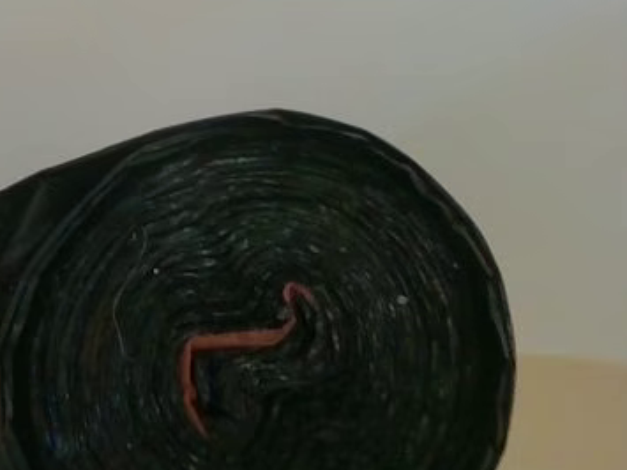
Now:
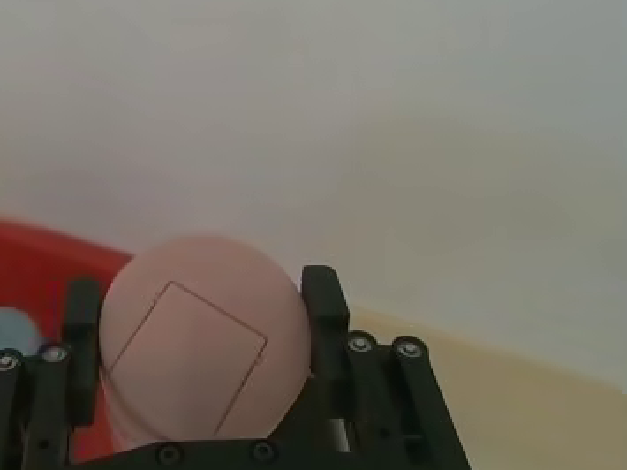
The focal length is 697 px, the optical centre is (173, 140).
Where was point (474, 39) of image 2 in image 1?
[262, 82]
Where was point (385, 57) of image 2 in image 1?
[205, 110]
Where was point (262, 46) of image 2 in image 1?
[111, 122]
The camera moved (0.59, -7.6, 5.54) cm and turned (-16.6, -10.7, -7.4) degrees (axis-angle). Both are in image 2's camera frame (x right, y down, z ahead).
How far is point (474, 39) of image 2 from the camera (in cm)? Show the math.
Match in image 1: (262, 82)
Lens distortion: small
Without the rotation = (262, 82) rotated by (16.6, 10.7, 7.4) degrees = (433, -117)
Parallax in y = -117 − 39 = -156 px
Pixels from centre = -117 − 140 = -257 px
Depth = (focal length × move down − pixels from centre × move ahead) ÷ parallax = (697 × (-7.6) − (-257) × 5.54) ÷ (-156) = (-5297.2 − (-1423.78)) ÷ (-156) = -3873.42 ÷ (-156) = 24.8 cm
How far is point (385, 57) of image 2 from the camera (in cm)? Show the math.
Match in image 1: (205, 110)
Lens distortion: small
Without the rotation = (205, 110) rotated by (16.6, 10.7, 7.4) degrees = (362, -91)
Parallax in y = -91 − 57 = -148 px
Pixels from centre = -91 − 140 = -231 px
Depth = (focal length × move down − pixels from centre × move ahead) ÷ parallax = (697 × (-7.6) − (-231) × 5.54) ÷ (-148) = (-5297.2 − (-1279.74)) ÷ (-148) = -4017.46 ÷ (-148) = 27.1 cm
